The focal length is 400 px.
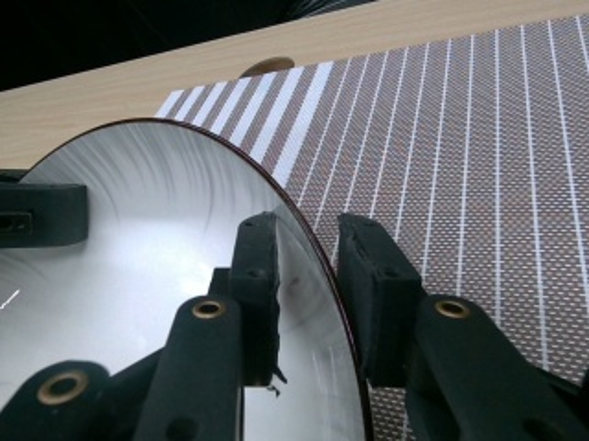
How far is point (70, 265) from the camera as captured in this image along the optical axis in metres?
0.16

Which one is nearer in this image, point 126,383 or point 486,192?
point 126,383

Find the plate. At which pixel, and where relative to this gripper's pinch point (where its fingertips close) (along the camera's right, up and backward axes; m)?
[122,276], offset (-0.073, -0.017, -0.047)

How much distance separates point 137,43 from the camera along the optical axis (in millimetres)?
1470

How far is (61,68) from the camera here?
1.40 m

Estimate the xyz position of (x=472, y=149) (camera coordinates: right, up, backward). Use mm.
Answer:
(83, 33, -191)

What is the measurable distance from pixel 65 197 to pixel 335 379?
0.12m

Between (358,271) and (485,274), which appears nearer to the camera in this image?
(358,271)

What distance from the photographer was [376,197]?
192mm

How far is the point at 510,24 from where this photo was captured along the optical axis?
242 millimetres

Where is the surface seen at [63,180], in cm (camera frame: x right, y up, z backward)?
(-9.4, 1.6, -15.7)

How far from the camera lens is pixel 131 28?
143.5 centimetres

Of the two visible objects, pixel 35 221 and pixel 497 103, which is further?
pixel 497 103

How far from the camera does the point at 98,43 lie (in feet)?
4.64

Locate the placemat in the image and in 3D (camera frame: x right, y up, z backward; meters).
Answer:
[507,166], at (0.092, 0.024, -0.178)

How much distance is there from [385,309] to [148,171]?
0.327 ft

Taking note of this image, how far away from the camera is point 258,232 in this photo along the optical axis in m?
0.09

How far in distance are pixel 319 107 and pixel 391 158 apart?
0.07 meters

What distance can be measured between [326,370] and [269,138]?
0.602ft
